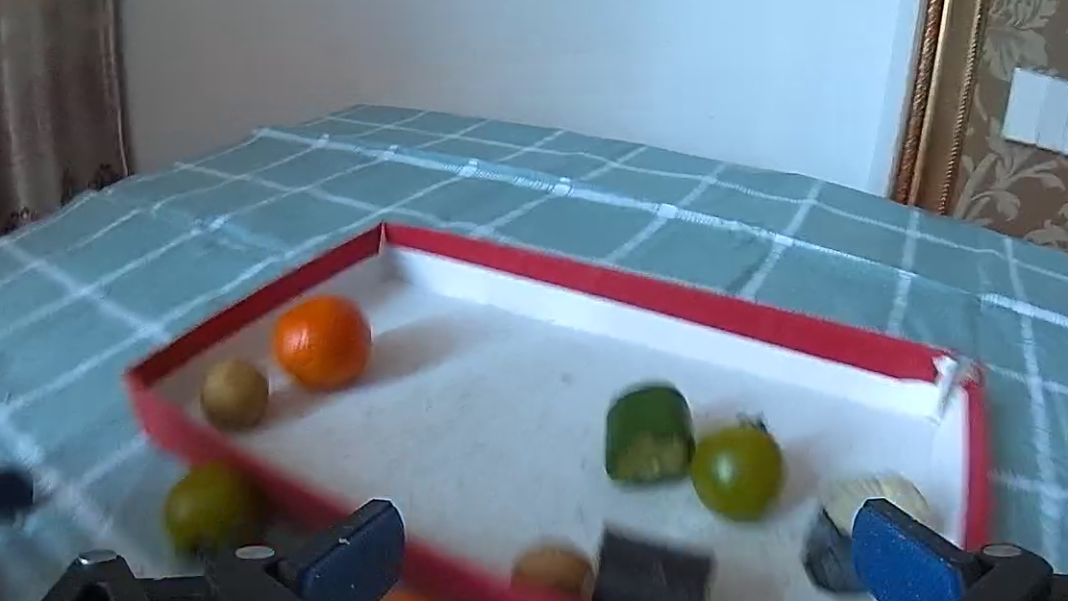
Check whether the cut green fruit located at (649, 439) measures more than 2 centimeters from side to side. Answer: yes
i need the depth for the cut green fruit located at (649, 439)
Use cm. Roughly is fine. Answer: 25 centimeters
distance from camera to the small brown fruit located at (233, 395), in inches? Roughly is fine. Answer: 10 inches
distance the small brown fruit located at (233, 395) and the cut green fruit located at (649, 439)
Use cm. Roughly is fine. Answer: 17 centimeters
